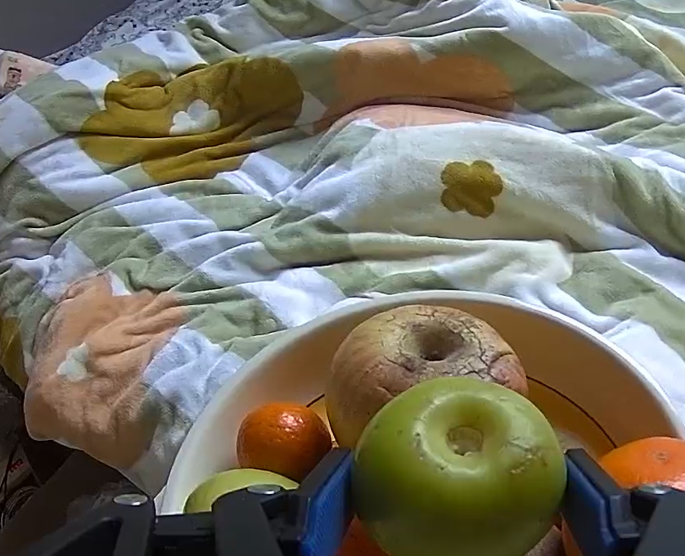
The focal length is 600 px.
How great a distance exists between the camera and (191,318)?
1.957 feet

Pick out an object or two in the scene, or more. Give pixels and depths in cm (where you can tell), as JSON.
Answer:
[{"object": "big russet apple", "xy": [429, 365]}, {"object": "small mandarin", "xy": [282, 439], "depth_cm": 21.7}, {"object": "green apple", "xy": [457, 477], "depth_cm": 10.9}]

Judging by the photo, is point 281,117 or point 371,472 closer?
point 371,472

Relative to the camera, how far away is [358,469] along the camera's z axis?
0.402ft

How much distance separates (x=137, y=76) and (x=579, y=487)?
2.840ft

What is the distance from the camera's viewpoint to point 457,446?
0.383ft

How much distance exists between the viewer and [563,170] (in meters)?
0.577

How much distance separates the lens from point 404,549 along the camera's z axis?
11.4 centimetres

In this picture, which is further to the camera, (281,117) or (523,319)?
(281,117)

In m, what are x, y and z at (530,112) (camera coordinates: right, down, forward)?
(0.225, -0.207, 0.707)

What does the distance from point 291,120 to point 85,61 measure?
35.1cm

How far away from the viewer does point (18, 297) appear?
707 mm

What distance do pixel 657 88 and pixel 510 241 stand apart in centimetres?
31.7

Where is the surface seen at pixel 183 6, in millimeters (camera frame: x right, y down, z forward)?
(-315, -506, 1045)

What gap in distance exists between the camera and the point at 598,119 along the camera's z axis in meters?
0.668

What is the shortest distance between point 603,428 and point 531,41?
0.595m

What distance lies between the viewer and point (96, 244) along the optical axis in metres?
0.701

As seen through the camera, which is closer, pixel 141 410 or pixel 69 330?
pixel 141 410
